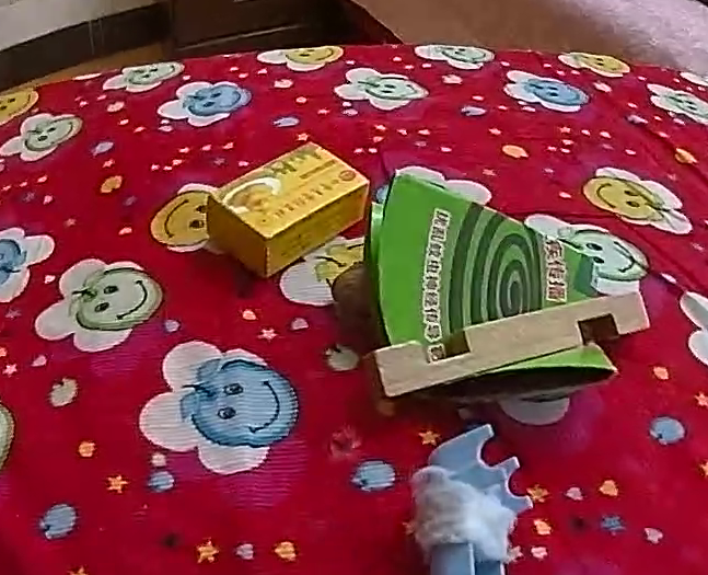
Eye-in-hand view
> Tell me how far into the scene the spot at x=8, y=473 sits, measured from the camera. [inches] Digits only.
5.7
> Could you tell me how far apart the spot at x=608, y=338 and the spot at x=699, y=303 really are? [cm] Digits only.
3.8
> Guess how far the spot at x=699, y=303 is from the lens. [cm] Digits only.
18.3
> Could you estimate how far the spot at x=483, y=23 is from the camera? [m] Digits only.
1.065
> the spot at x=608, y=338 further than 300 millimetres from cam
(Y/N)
N
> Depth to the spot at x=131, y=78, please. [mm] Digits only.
303
